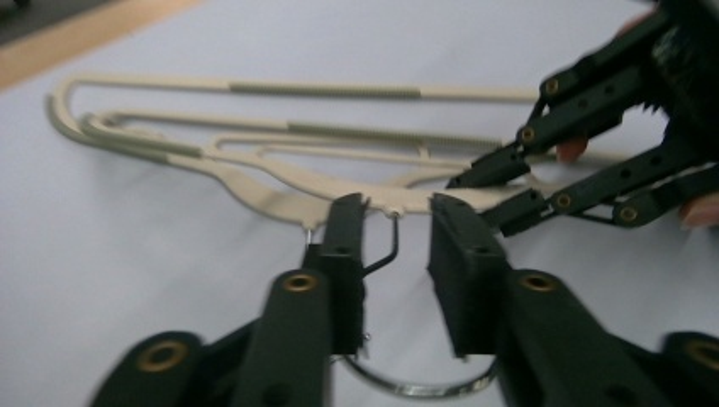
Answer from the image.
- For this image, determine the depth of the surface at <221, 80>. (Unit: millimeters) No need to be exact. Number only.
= 291
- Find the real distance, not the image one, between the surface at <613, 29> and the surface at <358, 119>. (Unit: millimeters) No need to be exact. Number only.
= 276
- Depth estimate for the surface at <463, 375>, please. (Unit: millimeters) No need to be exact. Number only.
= 186
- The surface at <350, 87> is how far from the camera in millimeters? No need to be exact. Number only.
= 290
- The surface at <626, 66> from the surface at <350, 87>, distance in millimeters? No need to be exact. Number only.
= 183
